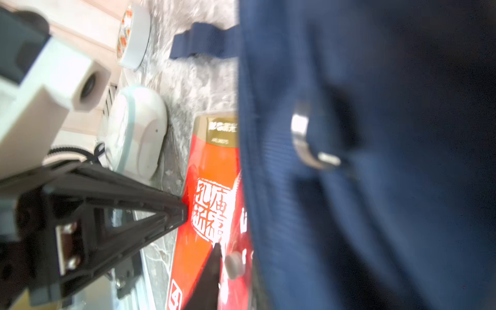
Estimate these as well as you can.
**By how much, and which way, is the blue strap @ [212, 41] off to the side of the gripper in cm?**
left: 1.6

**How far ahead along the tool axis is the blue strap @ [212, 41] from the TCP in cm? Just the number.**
9.6

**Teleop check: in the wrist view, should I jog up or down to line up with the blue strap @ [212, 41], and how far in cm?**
up: 9.9

